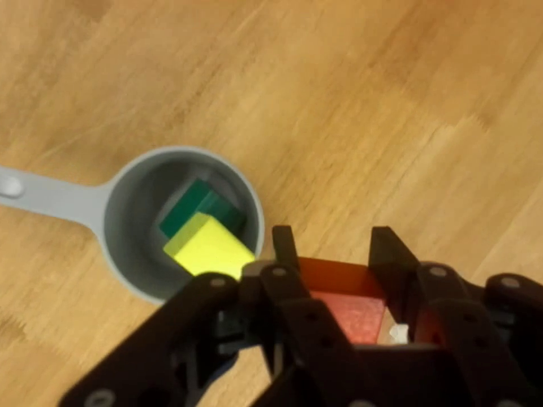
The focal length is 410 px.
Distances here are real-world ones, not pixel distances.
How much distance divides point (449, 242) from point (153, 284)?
208 millimetres

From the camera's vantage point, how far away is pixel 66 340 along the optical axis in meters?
0.270

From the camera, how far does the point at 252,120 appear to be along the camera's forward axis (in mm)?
277

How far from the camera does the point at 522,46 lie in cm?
30.0

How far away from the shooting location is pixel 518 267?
31.2 centimetres

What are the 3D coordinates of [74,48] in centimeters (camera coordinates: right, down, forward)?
(-12.4, -9.8, 25.8)

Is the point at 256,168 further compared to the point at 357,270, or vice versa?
the point at 256,168

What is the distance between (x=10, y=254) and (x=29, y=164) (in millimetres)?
59

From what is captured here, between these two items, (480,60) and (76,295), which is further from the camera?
(480,60)

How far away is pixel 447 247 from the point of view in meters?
0.303

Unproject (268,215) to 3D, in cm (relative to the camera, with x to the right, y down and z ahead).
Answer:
(-0.2, 0.8, 28.4)

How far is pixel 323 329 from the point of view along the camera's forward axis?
93 millimetres

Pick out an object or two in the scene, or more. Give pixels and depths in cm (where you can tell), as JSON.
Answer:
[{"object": "bright yellow block", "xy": [211, 247]}, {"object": "boxy orange-red block", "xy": [350, 316], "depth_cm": 14.7}, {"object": "boxy dark green block", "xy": [192, 207]}]

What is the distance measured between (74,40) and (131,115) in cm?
5.7

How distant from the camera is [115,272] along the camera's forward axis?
218 millimetres

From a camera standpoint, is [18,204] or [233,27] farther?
[233,27]

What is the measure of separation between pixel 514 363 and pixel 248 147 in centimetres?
21.7

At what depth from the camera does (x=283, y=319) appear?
0.320 feet
